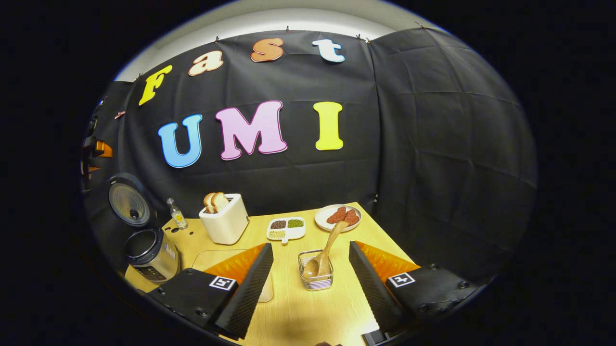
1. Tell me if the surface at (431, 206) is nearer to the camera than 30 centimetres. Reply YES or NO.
NO.
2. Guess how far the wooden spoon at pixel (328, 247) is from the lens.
Approximately 30.8 centimetres.
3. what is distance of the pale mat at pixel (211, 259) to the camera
Estimated at 39.3 centimetres.
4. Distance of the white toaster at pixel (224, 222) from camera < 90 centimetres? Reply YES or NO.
YES.
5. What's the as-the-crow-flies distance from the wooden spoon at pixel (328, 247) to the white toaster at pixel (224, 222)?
Approximately 38.0 centimetres.
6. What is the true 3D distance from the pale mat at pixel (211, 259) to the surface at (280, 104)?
Roughly 85.2 centimetres.
